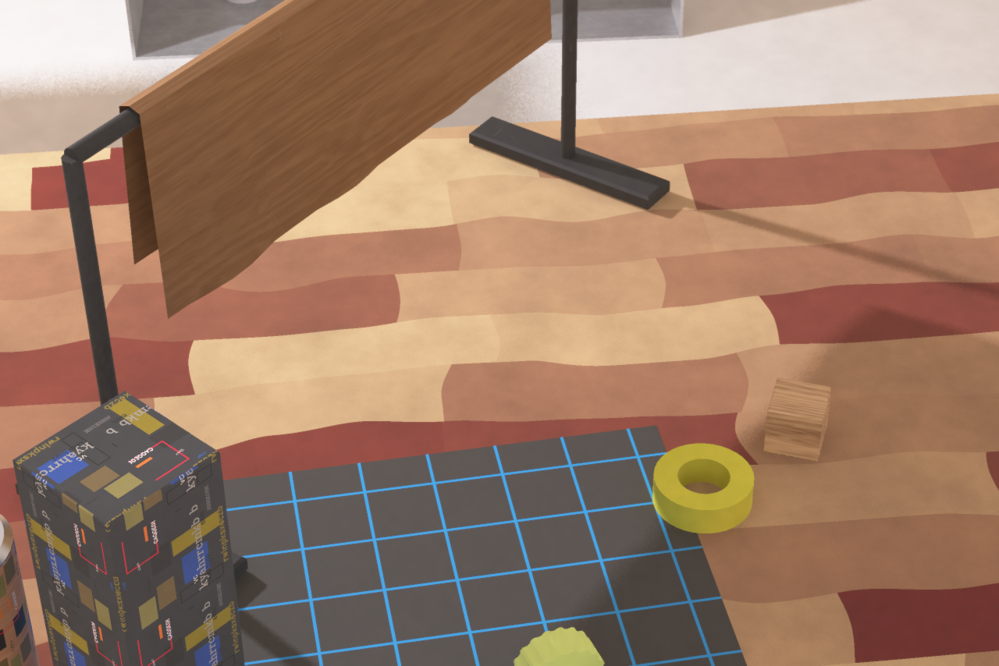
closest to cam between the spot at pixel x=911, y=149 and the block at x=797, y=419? The block at x=797, y=419.
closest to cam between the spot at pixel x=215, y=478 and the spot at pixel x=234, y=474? The spot at pixel x=215, y=478.
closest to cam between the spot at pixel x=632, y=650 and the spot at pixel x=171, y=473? The spot at pixel x=171, y=473.
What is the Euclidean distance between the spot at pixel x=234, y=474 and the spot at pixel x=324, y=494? 0.06 m.
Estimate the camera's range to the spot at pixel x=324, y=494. 1.30 m.
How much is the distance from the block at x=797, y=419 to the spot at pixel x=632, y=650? 0.20 m.
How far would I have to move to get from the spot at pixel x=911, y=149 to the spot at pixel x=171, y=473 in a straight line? 0.79 m.
